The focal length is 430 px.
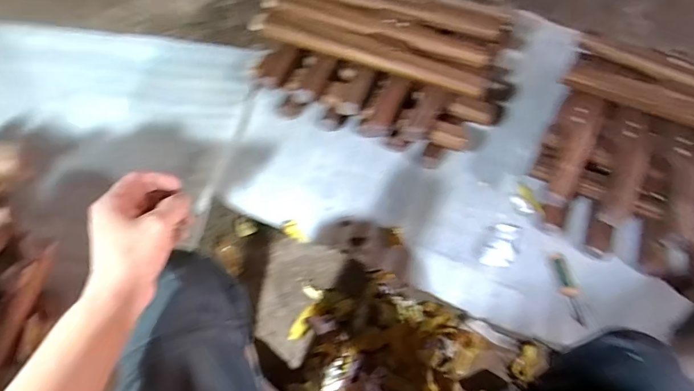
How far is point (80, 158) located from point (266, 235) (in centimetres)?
45.1

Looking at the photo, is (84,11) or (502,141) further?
(84,11)

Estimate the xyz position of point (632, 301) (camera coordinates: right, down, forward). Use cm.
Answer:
(54.4, 20.2, 81.2)

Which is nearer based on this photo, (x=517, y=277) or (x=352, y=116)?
(x=517, y=277)

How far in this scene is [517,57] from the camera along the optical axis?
1269 millimetres

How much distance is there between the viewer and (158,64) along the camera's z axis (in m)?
1.150

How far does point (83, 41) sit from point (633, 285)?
144.5 centimetres

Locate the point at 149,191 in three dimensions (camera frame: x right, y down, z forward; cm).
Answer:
(-19.9, -0.4, 42.9)

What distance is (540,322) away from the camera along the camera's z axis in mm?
772

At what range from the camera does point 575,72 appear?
1.032 m

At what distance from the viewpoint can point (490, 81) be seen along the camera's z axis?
103.0 cm

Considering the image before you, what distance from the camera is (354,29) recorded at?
1.038m

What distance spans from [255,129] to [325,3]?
14.51 inches

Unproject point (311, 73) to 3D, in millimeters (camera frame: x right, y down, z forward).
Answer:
(-84, -294, 1024)

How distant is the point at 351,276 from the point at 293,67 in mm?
524

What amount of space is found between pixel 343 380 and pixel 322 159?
1.559 ft

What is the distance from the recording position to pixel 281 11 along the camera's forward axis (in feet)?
3.505

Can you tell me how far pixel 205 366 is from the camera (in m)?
0.446

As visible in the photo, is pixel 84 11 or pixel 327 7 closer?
pixel 327 7

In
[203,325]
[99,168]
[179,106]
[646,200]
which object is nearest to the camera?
[203,325]

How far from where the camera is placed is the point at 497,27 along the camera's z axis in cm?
103.9

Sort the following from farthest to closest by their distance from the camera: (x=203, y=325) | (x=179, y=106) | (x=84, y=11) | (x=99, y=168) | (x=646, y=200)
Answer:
(x=84, y=11) > (x=179, y=106) > (x=99, y=168) > (x=646, y=200) > (x=203, y=325)

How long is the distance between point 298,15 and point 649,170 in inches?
33.73
